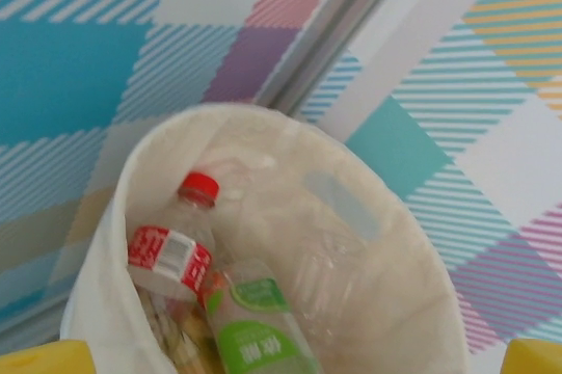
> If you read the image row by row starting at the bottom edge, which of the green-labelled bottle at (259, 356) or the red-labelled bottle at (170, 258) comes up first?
the green-labelled bottle
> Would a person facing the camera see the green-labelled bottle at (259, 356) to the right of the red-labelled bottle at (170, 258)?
no
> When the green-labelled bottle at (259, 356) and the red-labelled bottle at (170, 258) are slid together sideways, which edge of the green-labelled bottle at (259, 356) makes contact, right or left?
left
